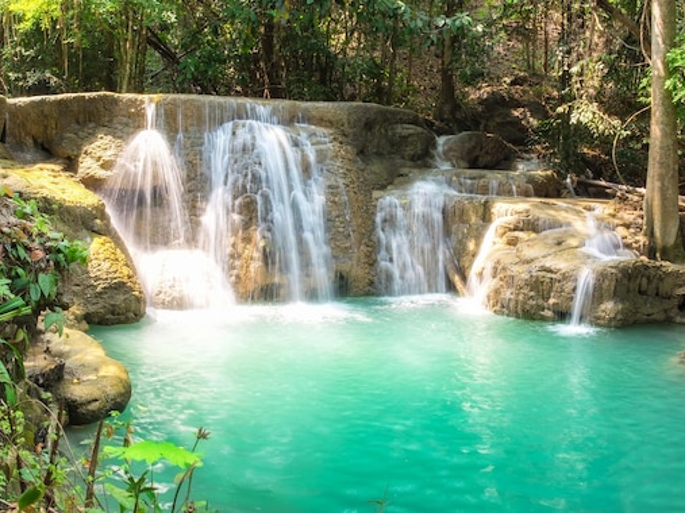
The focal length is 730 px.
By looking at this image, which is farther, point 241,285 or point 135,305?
point 241,285

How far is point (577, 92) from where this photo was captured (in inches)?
559

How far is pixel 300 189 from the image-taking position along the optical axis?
11.5 m

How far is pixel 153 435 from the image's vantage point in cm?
529

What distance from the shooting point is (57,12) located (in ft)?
42.0

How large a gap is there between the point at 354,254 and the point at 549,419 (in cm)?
577

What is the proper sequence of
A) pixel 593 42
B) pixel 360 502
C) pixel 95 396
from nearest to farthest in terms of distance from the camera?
pixel 360 502
pixel 95 396
pixel 593 42

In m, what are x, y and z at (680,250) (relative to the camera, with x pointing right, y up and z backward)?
(5.01, 0.09, -11.00)

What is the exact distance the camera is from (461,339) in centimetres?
858

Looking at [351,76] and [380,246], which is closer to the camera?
[380,246]

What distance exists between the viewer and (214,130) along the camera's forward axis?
11.4m

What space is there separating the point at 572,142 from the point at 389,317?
6.78 metres

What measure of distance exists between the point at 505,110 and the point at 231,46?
6.44m

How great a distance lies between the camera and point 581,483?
486cm

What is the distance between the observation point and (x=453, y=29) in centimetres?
1044

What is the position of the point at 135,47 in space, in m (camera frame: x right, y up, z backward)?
(-4.18, 4.22, -14.55)

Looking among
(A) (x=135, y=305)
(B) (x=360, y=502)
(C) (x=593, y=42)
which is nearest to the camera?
(B) (x=360, y=502)

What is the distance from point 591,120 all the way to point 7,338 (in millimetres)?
11499

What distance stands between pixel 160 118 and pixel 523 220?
18.7ft

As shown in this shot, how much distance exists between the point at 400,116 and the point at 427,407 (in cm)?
822

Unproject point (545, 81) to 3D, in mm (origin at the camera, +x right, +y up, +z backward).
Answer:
(4829, 4175, -17541)

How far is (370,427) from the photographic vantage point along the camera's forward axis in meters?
5.70

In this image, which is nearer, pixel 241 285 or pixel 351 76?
pixel 241 285
